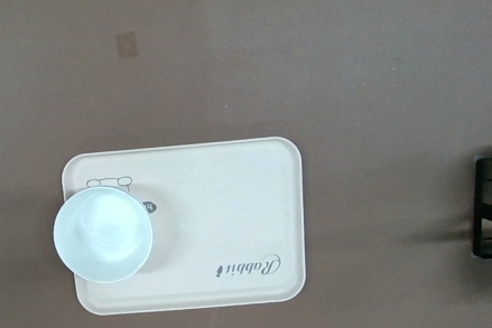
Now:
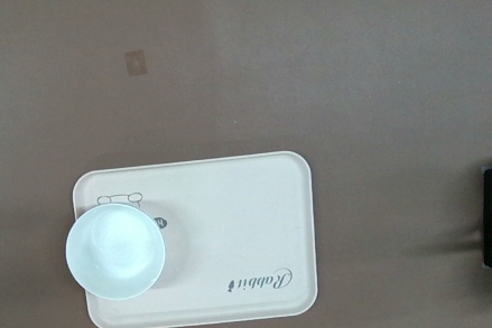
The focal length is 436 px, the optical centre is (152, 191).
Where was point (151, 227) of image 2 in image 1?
[140, 211]
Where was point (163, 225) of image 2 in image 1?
[152, 209]
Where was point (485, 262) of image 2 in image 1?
[474, 252]
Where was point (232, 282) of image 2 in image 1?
[220, 267]
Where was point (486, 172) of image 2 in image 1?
[479, 162]
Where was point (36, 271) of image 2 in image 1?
[25, 253]
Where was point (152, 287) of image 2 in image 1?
[140, 270]
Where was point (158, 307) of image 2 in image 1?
[146, 291]
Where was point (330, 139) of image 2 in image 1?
[321, 125]
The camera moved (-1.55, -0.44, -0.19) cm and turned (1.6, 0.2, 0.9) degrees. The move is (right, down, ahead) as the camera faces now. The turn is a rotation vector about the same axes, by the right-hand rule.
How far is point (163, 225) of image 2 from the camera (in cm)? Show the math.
Same point in image 1: (152, 209)
Lens distortion: small
With the camera's turn undone = (152, 209) rotated by (-1.6, -0.2, -0.9) degrees = (151, 221)
Disparity in x = 151 − 163 = -12 px
Pixels from centre = 151 − 152 = -1 px
Depth = (focal length × move right − pixels from centre × move ahead) ÷ disparity = (436 × (-1.55) − (-1) × (-0.19)) ÷ (-12) = (-675.8 − 0.19) ÷ (-12) = -675.99 ÷ (-12) = 56.3 cm
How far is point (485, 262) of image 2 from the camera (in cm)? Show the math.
Same point in image 1: (474, 252)
Lens distortion: small
With the camera's turn undone = (474, 252) rotated by (-1.6, -0.2, -0.9) degrees = (474, 259)
Disparity in x = 474 − 485 = -11 px
Pixels from centre = 474 − 152 = 322 px
Depth = (focal length × move right − pixels from centre × move ahead) ÷ disparity = (436 × (-1.55) − 322 × (-0.19)) ÷ (-11) = (-675.8 − (-61.18)) ÷ (-11) = -614.62 ÷ (-11) = 55.9 cm
